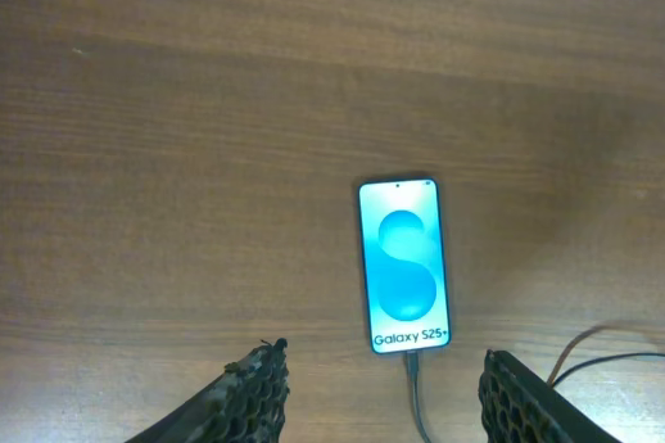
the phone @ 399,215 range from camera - 38.8 centimetres
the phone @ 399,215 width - 7.3 centimetres
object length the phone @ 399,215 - 15.9 centimetres
